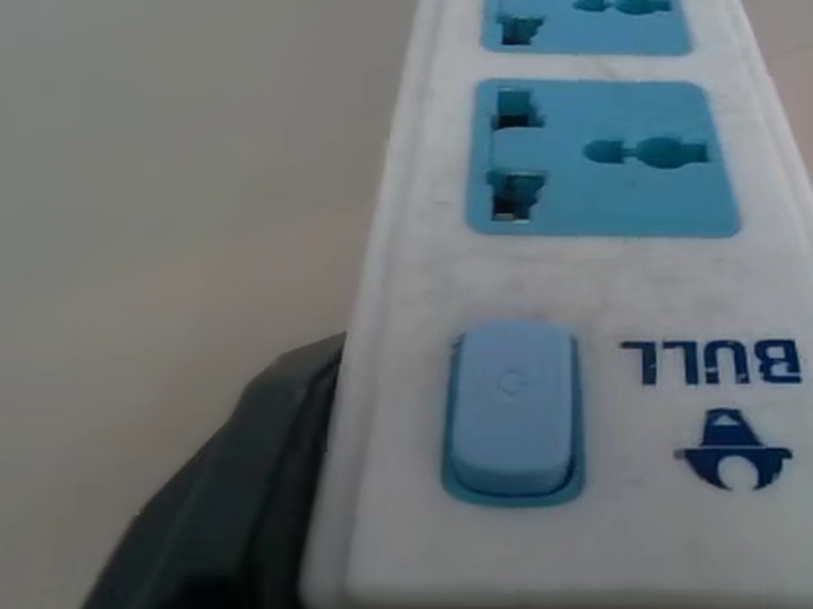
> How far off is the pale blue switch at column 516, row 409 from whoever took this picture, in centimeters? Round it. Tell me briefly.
7 centimeters.
